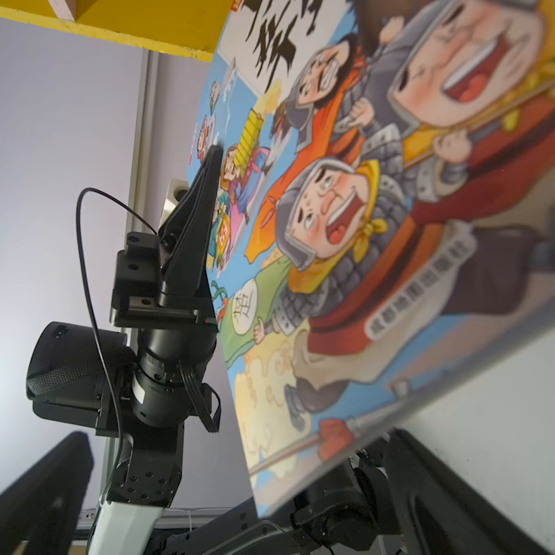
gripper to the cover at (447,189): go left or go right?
Right
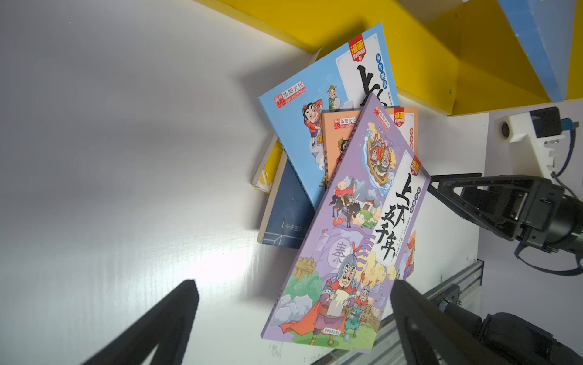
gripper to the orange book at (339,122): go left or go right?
Right
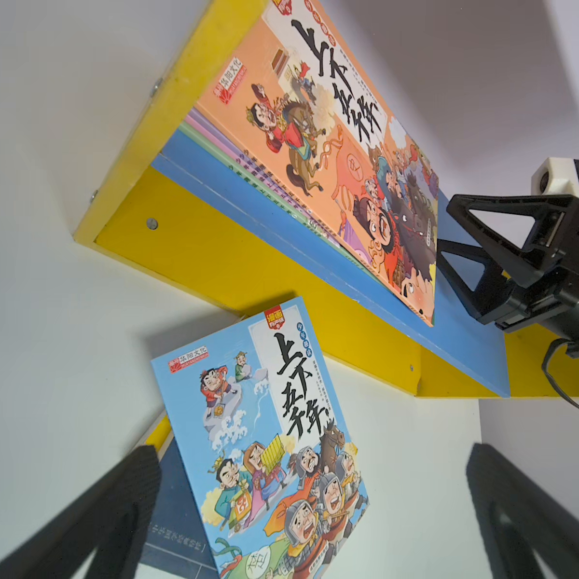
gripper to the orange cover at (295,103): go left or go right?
Left
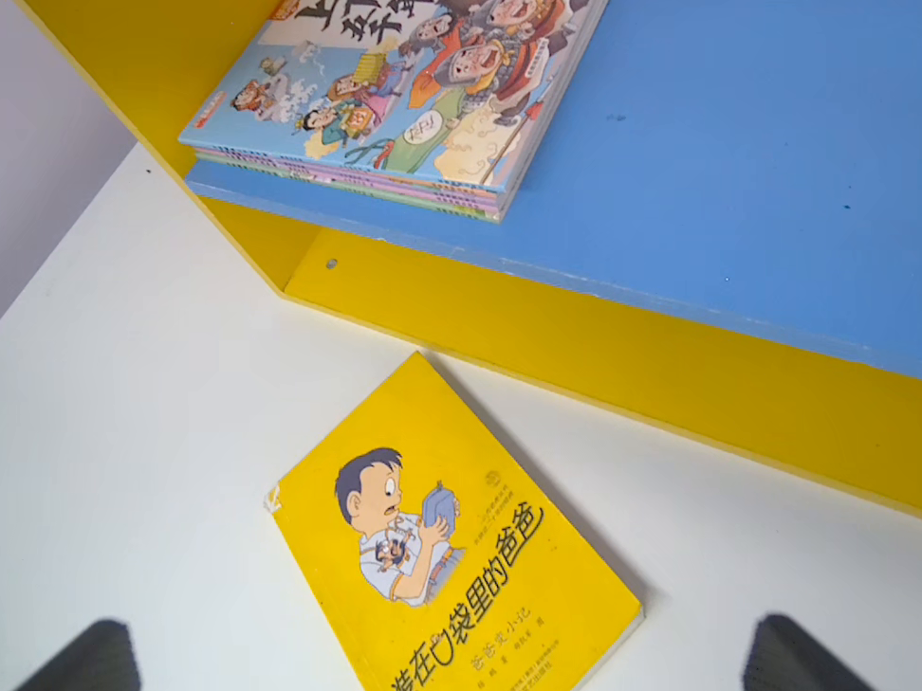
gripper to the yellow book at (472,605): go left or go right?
Right
